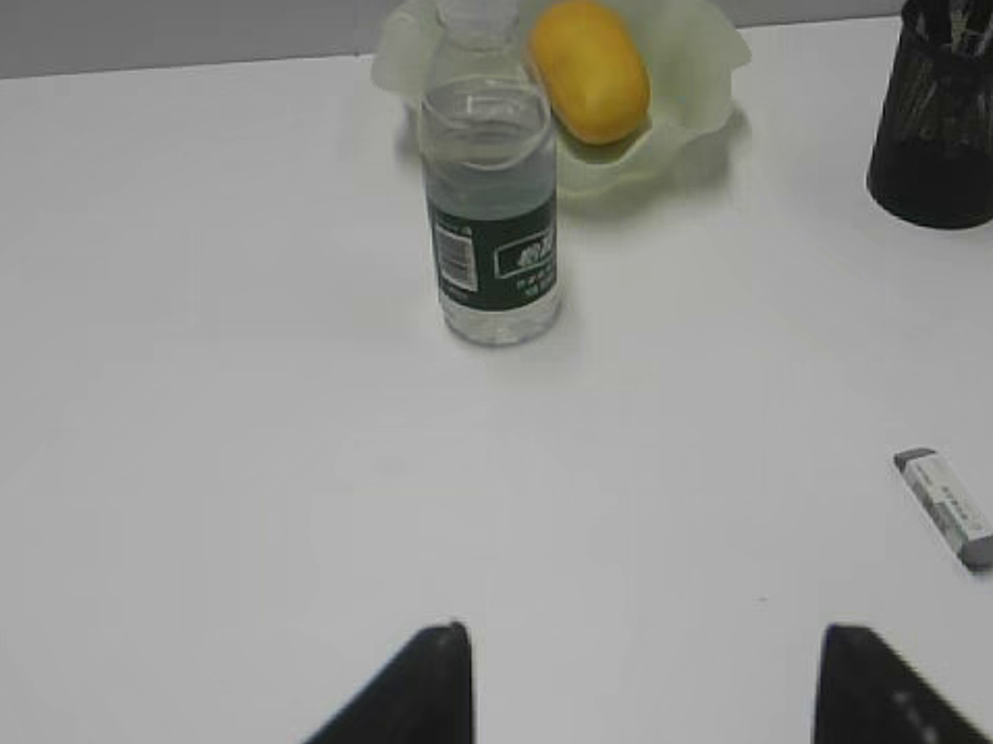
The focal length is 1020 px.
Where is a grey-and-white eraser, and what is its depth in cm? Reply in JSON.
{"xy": [931, 476], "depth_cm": 43.4}
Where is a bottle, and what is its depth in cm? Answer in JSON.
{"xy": [487, 129], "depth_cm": 41.0}
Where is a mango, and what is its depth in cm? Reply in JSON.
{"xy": [588, 61], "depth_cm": 57.5}
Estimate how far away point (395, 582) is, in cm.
40.0
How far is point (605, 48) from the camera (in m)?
0.583
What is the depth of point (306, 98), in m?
0.631
